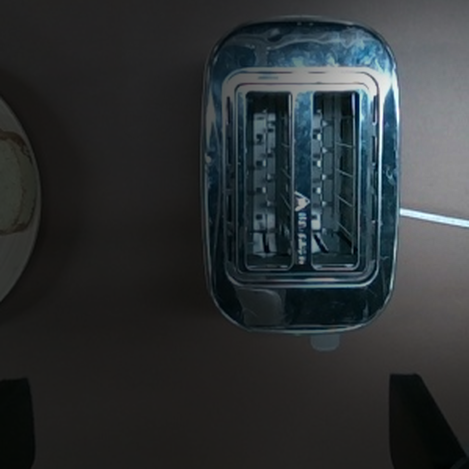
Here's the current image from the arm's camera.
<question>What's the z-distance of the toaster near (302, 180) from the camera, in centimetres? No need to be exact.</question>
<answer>48 cm.</answer>
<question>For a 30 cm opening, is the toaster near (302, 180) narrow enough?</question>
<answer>Yes.</answer>
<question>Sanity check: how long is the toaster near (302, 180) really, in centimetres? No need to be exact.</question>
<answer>25 cm.</answer>
